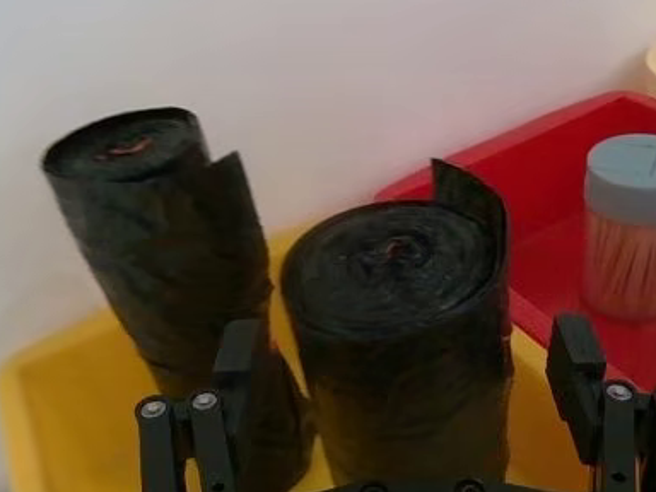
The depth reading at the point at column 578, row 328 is 158 mm.
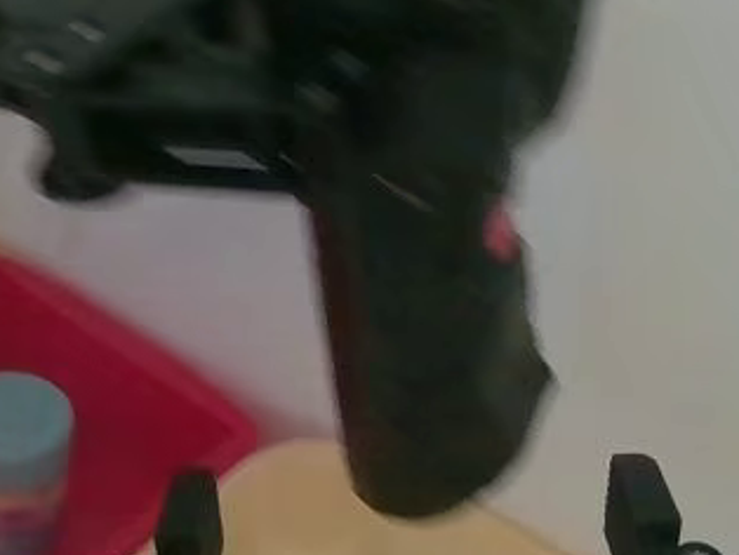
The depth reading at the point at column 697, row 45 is 286 mm.
